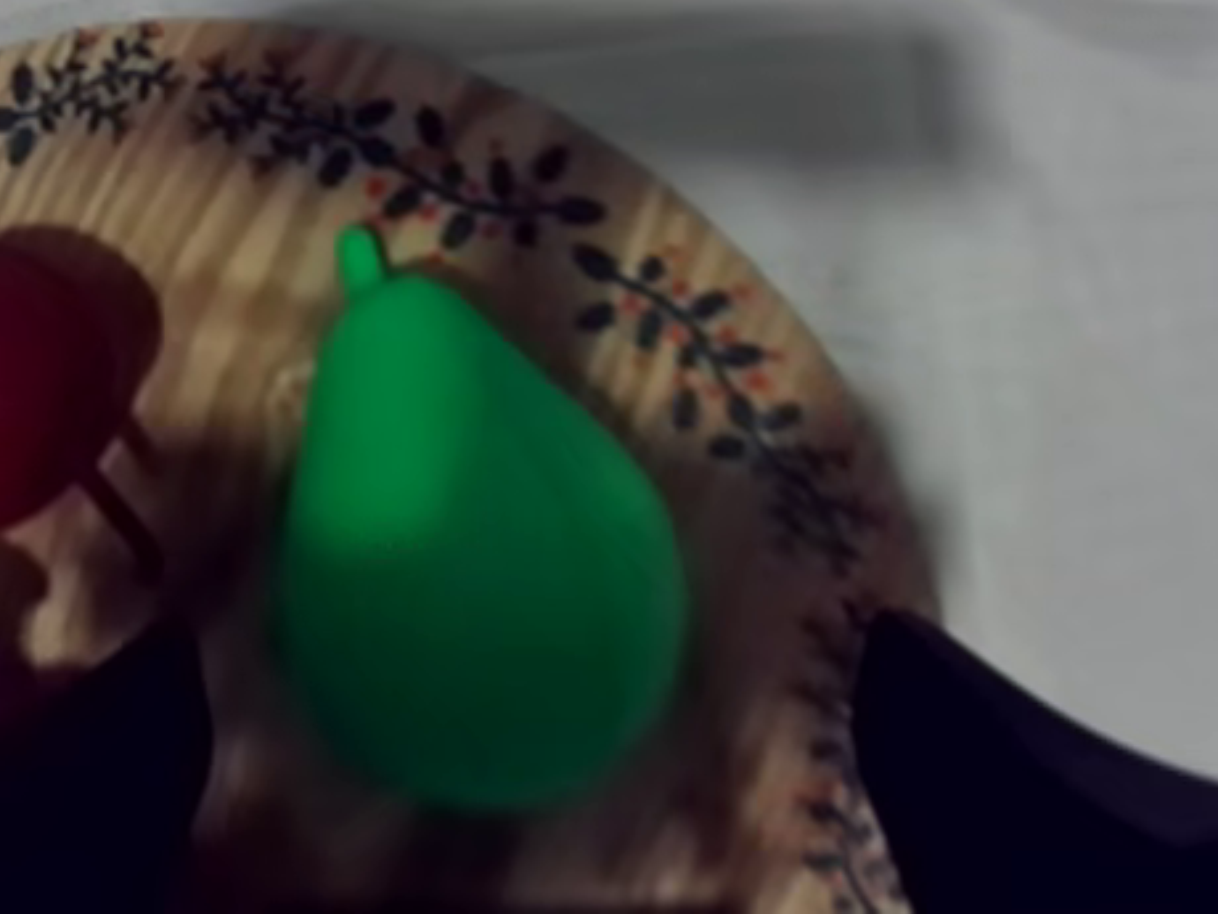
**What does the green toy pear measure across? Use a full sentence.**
The green toy pear has a width of 5.6 centimeters.

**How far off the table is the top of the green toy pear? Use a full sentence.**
The top of the green toy pear is 5.0 centimeters above the table.

